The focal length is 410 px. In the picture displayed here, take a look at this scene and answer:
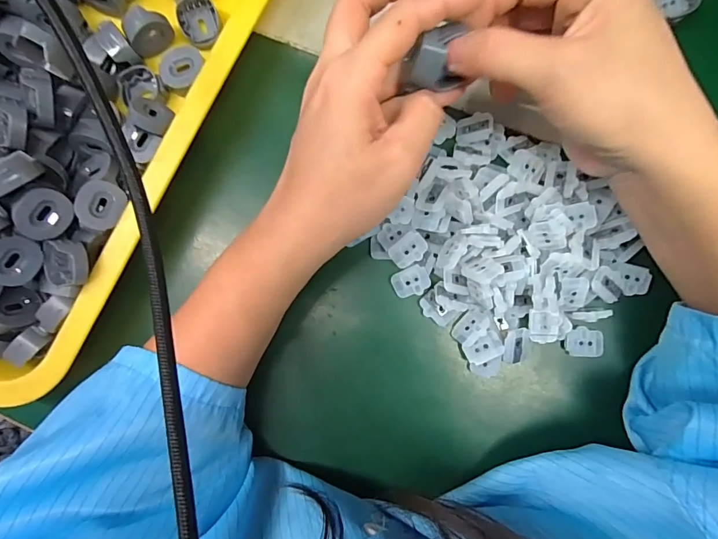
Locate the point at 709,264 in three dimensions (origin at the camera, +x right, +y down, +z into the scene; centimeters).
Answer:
(15.7, -0.2, 19.3)

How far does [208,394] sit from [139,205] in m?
0.104

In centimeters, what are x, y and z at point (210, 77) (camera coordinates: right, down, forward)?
(-8.4, -10.7, 22.7)

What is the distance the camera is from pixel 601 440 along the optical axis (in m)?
0.246

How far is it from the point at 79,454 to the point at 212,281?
0.093 metres

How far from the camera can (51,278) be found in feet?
0.722

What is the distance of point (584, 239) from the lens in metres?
0.239

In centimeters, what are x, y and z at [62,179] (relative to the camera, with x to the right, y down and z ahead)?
(-17.5, -5.2, 23.1)

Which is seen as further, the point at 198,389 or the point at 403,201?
the point at 403,201

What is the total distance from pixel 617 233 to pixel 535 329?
72 mm

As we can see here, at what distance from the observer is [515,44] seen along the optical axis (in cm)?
17.5

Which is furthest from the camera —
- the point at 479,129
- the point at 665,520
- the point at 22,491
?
the point at 479,129

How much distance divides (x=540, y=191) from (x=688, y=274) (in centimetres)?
8.1

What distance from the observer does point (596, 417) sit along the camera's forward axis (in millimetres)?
251

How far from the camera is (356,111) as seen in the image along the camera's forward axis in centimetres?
17.2

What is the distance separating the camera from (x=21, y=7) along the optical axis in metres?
0.221

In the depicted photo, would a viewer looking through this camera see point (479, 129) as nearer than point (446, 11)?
No

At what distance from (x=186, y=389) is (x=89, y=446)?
0.145 ft

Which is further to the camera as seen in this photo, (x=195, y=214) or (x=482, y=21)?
(x=195, y=214)

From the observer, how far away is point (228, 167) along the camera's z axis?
10.85 inches

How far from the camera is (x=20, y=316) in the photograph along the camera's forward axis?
230mm

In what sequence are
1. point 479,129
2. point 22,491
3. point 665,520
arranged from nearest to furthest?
point 22,491 → point 665,520 → point 479,129

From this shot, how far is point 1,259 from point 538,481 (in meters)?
0.309
